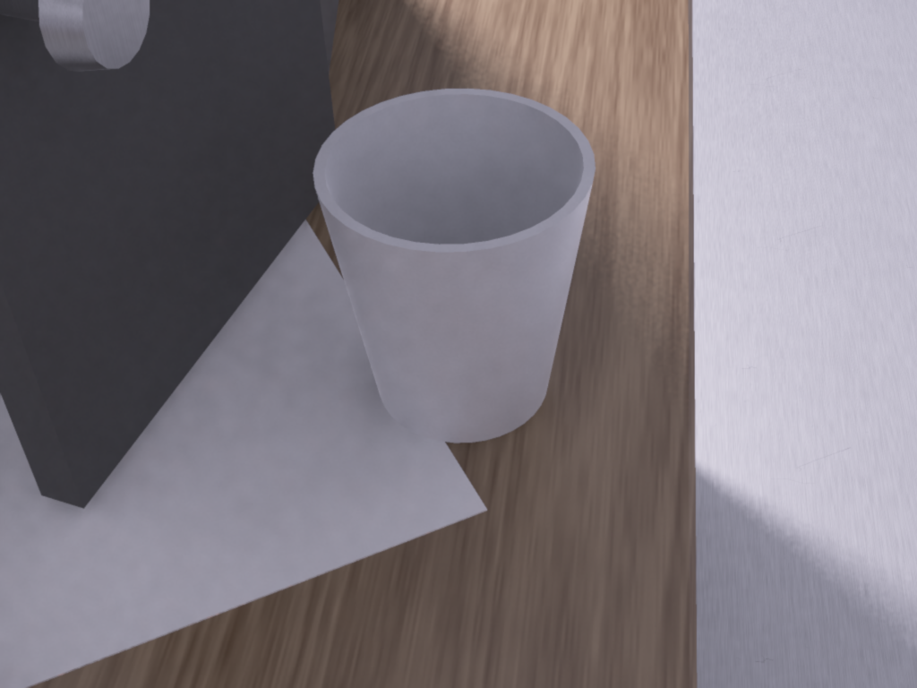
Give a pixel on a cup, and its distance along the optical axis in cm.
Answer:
[458, 302], 31.5 cm

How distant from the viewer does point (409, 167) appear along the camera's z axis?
1.185ft

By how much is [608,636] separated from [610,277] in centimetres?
13.9

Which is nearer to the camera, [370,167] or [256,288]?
[370,167]

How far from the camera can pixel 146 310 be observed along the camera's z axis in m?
0.35

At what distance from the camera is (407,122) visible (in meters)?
0.35

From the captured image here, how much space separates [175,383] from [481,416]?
0.10m

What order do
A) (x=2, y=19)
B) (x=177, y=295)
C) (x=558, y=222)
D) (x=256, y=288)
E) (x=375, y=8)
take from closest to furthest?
(x=2, y=19)
(x=558, y=222)
(x=177, y=295)
(x=256, y=288)
(x=375, y=8)

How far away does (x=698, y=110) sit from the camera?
5.679ft

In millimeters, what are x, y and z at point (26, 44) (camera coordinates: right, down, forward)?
(-96, -67, 279)

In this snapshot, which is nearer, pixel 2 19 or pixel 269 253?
pixel 2 19

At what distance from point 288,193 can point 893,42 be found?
1.63m

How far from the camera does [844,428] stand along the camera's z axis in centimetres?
129.0

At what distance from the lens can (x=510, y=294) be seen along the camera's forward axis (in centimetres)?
31.6

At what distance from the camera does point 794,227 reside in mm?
1535

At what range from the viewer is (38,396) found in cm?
31.6

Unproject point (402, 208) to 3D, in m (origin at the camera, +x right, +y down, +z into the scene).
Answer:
(-0.016, -0.040, 0.367)

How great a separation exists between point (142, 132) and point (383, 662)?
151mm
